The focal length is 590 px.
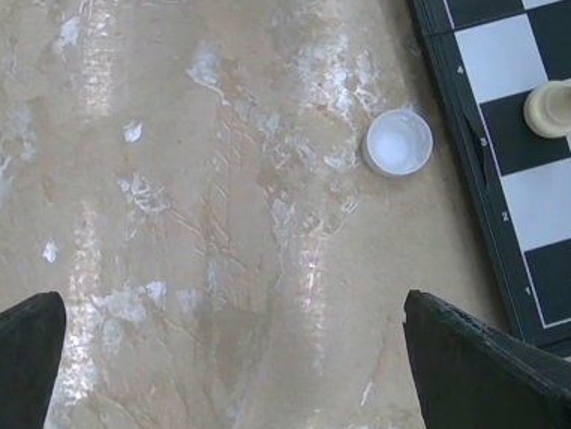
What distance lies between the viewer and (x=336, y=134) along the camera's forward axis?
0.964 feet

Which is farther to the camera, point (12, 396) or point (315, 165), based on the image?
point (315, 165)

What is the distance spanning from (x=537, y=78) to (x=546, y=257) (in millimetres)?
83

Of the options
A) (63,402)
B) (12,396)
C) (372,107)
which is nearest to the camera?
(12,396)

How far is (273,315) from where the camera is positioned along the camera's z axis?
28.2cm

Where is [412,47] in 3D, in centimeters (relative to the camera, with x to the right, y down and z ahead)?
(6.3, -8.3, 30.2)

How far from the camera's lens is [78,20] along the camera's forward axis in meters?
0.286

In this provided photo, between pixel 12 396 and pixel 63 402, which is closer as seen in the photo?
pixel 12 396

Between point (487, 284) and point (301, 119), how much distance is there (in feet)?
0.397

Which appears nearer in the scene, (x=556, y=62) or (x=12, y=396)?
(x=12, y=396)

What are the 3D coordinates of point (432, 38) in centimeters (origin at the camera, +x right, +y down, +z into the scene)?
(6.8, -8.2, 28.2)

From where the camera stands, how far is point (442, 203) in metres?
0.296

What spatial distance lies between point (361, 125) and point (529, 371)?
0.697 feet

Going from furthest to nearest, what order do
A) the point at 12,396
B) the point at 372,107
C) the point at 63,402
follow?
the point at 372,107 → the point at 63,402 → the point at 12,396

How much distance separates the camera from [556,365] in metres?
0.099

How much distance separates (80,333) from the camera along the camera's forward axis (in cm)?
27.2

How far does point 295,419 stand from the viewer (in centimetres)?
27.8

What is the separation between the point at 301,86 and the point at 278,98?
0.53 inches

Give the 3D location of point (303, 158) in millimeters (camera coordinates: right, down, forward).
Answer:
(8, -27, 291)

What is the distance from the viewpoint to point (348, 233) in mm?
290

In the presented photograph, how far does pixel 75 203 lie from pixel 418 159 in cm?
16.5

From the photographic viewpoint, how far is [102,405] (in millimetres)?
270

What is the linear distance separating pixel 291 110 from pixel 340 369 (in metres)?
0.128
